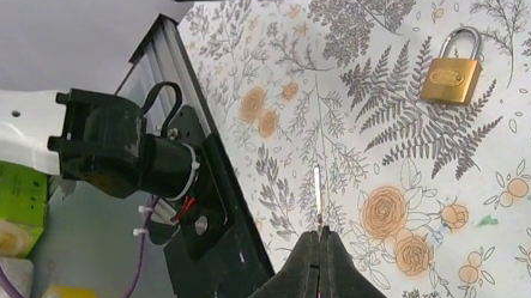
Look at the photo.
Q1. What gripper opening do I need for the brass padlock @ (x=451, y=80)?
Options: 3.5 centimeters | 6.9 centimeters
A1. 3.5 centimeters

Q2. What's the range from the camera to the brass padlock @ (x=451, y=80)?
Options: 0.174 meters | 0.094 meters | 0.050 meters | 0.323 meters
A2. 0.323 meters

